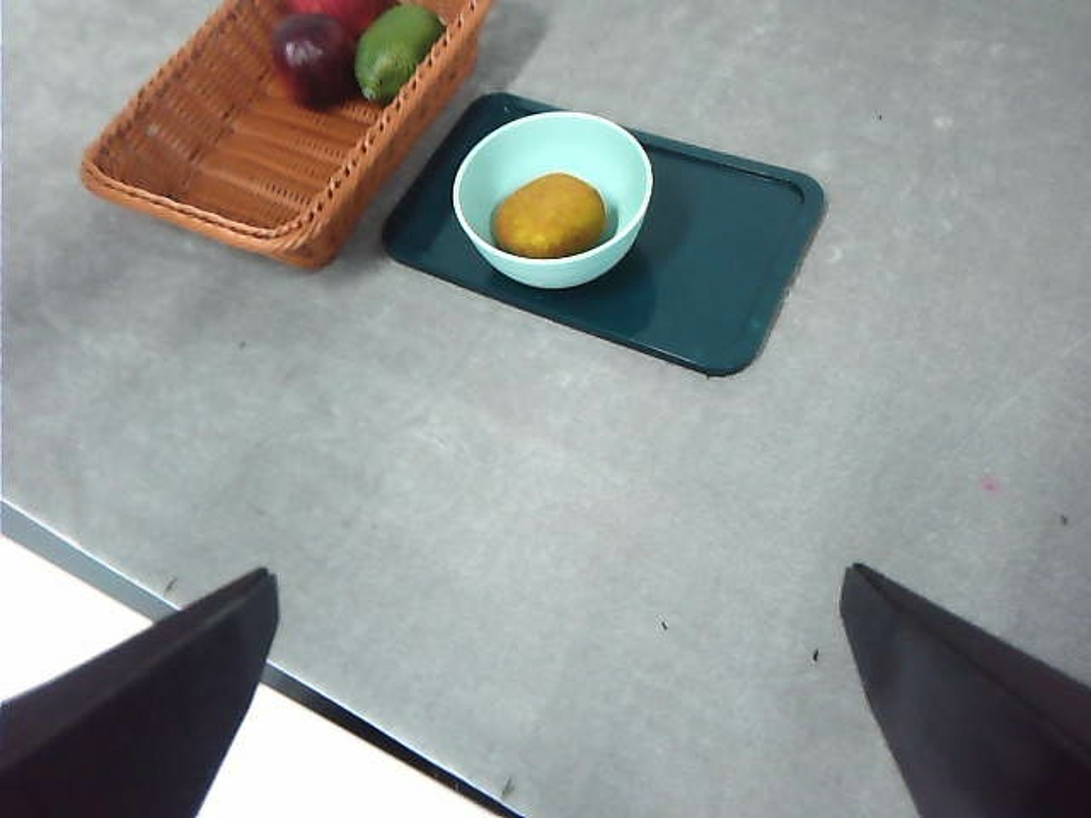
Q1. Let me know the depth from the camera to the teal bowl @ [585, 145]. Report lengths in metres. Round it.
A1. Around 0.49 metres

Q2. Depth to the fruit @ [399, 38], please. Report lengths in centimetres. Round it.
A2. Around 54 centimetres

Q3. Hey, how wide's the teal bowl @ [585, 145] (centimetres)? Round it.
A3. Around 12 centimetres

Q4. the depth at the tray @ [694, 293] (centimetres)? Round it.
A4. Around 48 centimetres

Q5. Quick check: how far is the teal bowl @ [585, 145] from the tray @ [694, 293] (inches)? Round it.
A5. Around 5 inches

